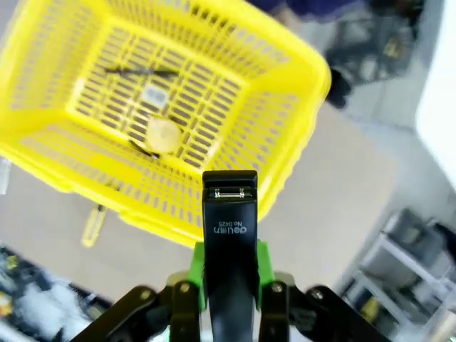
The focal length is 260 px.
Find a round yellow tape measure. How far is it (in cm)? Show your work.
Position in the image: (162, 135)
Edges: (146, 133), (181, 140)
Size in the image = sqrt((181 - 146)^2 + (140 - 133)^2) = 36 px
Actual size ≈ 5.8 cm
Distance from the camera = focal length * actual size / size in the image = 260 * 5.8 / 36 = 41.9 cm
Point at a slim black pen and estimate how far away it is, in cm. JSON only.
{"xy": [141, 71], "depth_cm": 38.5}
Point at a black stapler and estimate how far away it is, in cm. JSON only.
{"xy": [229, 243], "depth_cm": 12.1}
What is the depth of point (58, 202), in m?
0.426
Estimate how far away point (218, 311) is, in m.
0.129
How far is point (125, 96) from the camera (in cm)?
39.4
